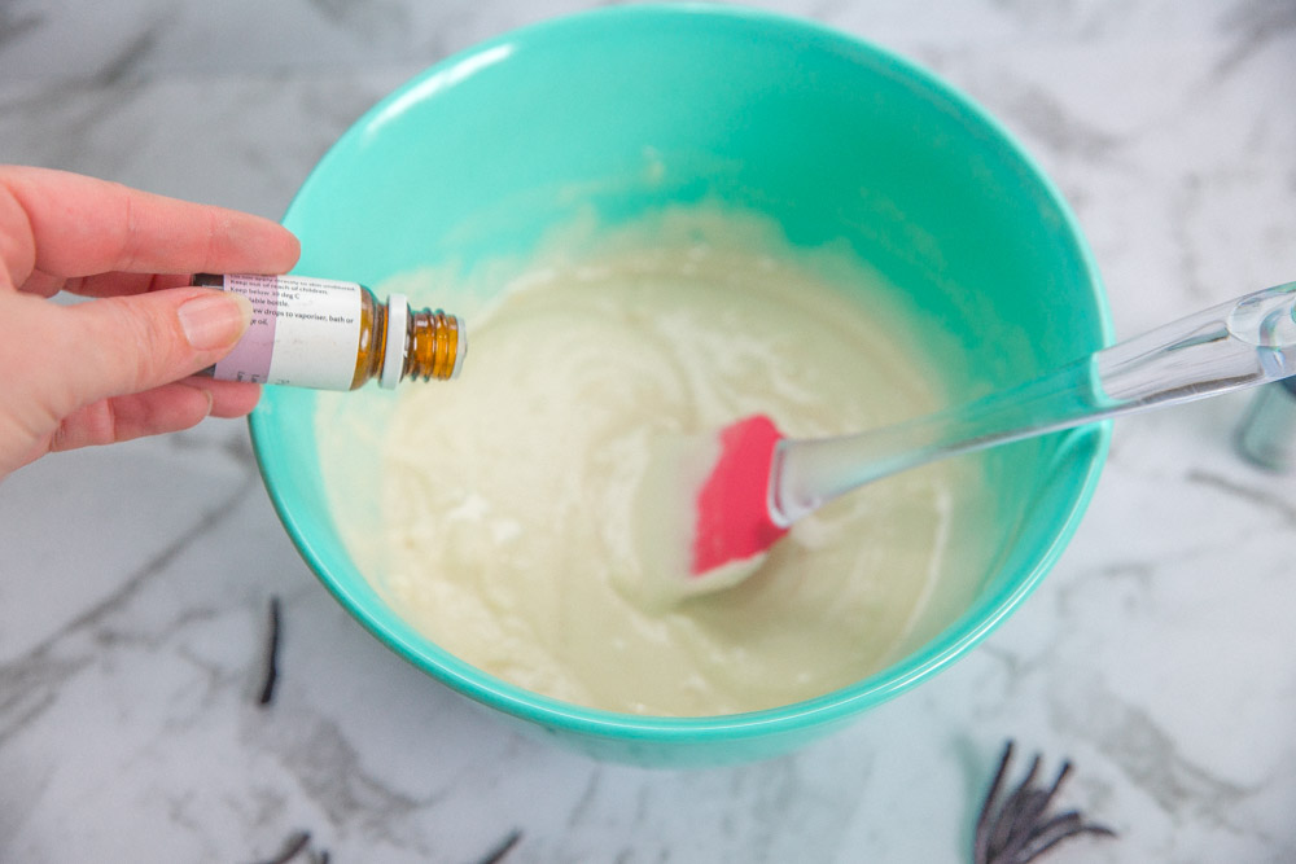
**What's the minimum gripper opening that fits around the white bottle label? No need to be exact.**
30 millimeters or so.

**How long is the essential oil bottle at (x=335, y=336) in actual size? No need to be exact.**
Probably 58 millimeters.

**The white bottle label and the spatula head: which of them is farther from the lens?**
The spatula head, I'd say.

**open gripper how much for the essential oil bottle at (x=335, y=336)? No need to be exact.**
I'd estimate 21 millimeters.

**How far is the essential oil bottle at (x=335, y=336) from where the picture was taken? No need to be exact.**
326 millimeters.

